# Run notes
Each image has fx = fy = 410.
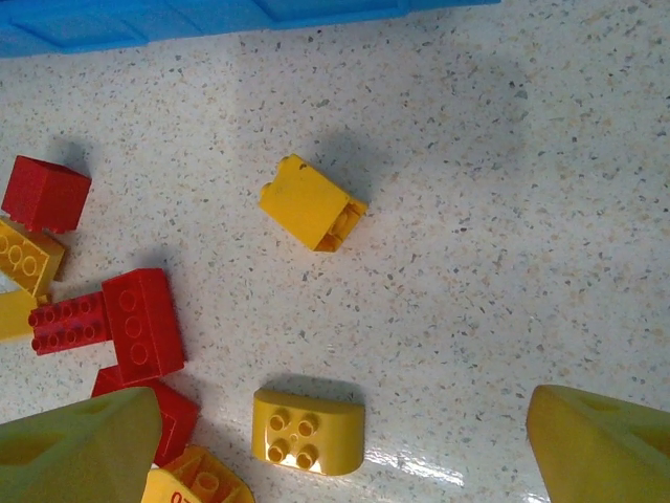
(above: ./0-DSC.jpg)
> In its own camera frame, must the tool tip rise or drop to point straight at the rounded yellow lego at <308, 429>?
down
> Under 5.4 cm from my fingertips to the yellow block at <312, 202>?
no
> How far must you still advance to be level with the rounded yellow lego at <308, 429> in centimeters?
7.7 cm
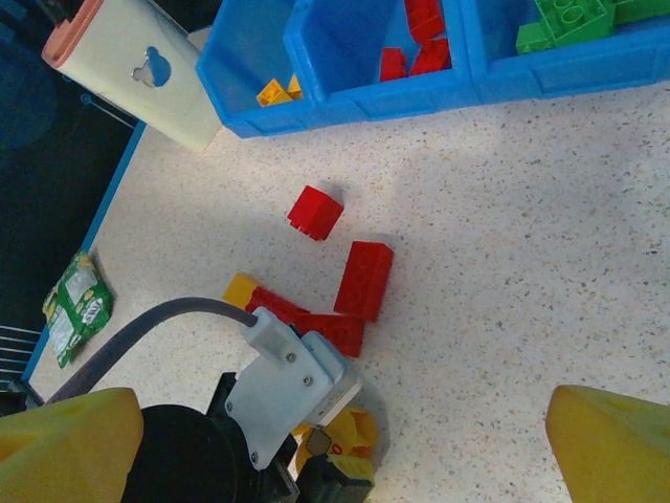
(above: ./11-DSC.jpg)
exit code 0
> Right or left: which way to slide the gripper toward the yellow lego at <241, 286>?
left
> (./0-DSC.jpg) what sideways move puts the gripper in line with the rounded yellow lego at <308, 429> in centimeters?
left 1.6 cm
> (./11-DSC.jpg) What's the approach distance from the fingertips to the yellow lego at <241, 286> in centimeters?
29.2 cm
